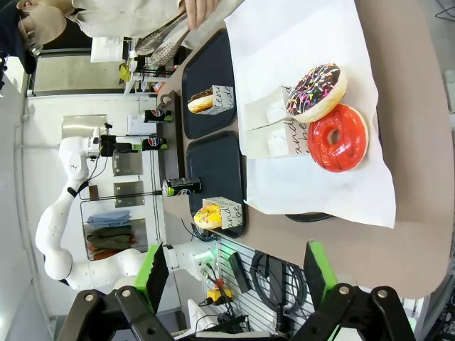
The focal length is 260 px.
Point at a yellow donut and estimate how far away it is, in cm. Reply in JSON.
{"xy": [207, 218], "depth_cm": 58.8}
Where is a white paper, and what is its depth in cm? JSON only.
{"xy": [280, 39], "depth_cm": 39.0}
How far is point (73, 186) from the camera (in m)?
0.871
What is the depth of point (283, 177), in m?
0.421
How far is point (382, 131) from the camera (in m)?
0.269
